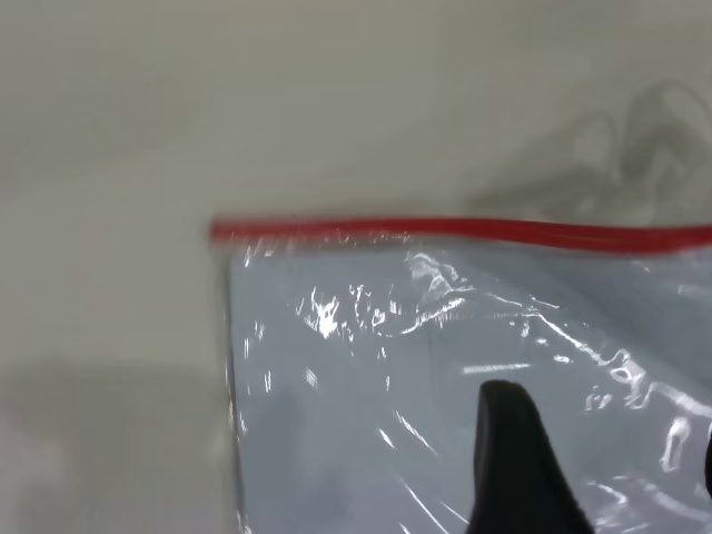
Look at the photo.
Of the bag near (368, 423) and the surface at (544, 140), the camera is closer to the bag near (368, 423).
From the viewpoint of this photo, the red zipper near (446, 233) is 16.0 inches away.
The surface at (408, 303) appears at a camera distance of 15.5 inches.
From the lens, the surface at (671, 221) is about 17.9 inches away.
From the lens, the surface at (264, 382) is about 14.1 inches away.
Judging by eye, the surface at (210, 463) is 13.8 inches from the camera.
The range from the camera to the surface at (416, 413) is 15.0 inches.
From where the picture was taken, the surface at (23, 258) is about 13.3 inches away.
